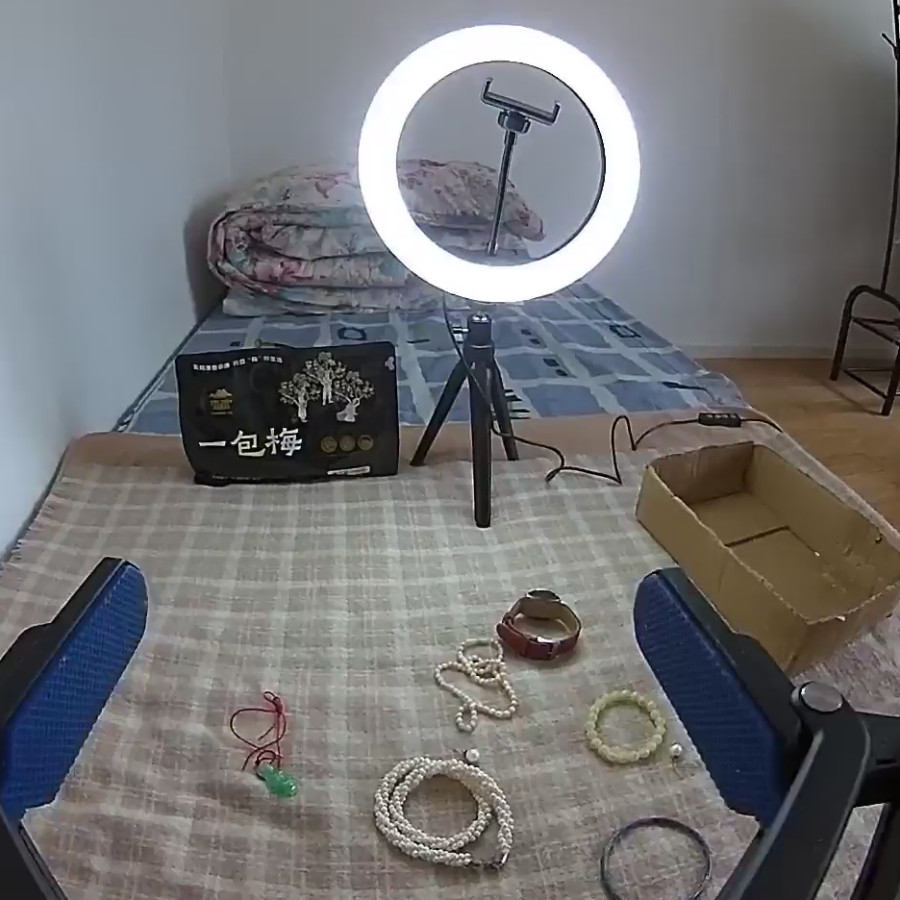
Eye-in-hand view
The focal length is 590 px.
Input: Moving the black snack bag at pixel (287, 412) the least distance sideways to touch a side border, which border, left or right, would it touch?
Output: left
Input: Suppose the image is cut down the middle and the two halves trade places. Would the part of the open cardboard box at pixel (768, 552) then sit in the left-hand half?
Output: yes
